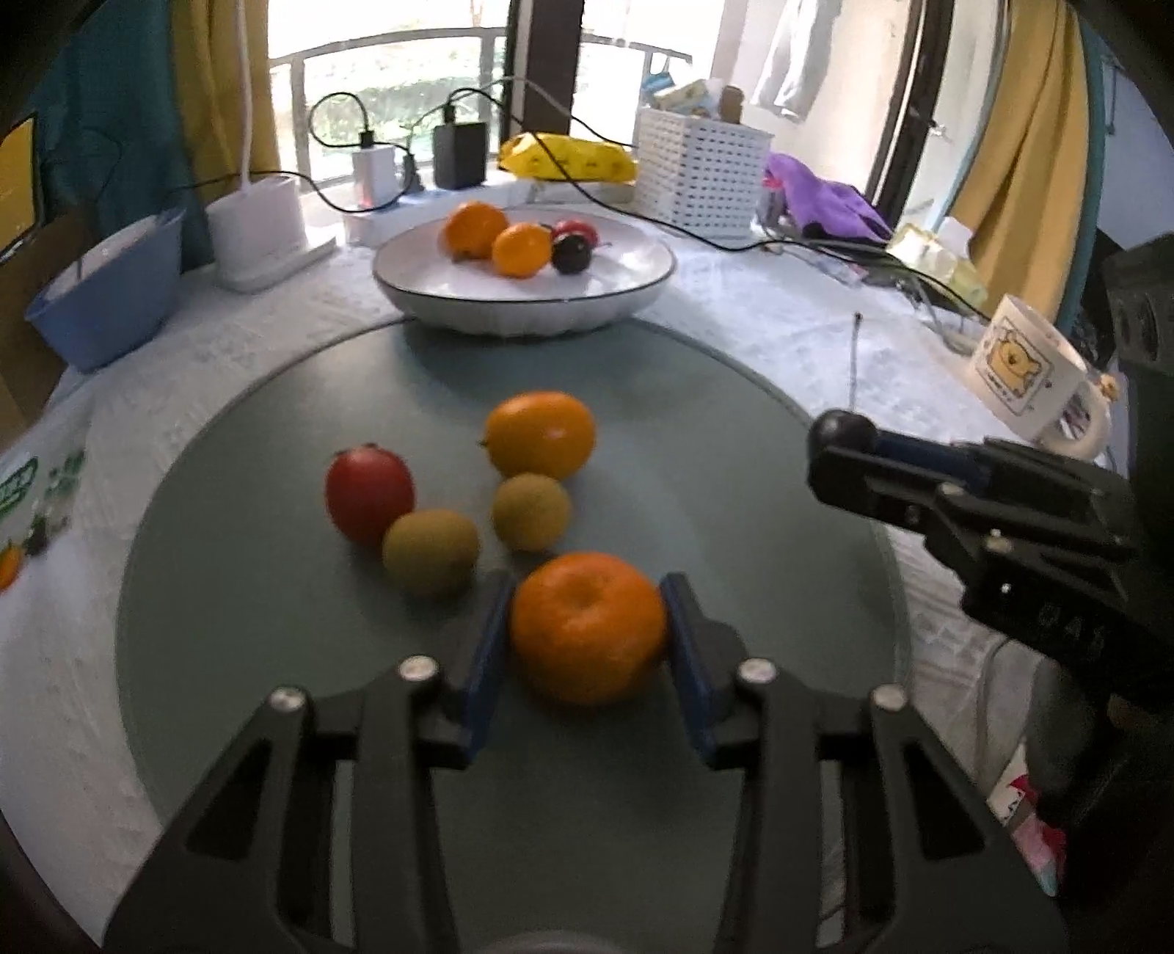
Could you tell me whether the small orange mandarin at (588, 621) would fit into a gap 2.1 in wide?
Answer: yes
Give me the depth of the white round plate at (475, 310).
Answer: 0.182 m
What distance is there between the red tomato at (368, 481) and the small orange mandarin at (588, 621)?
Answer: 0.076 m
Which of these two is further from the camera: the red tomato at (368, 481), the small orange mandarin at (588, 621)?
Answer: the red tomato
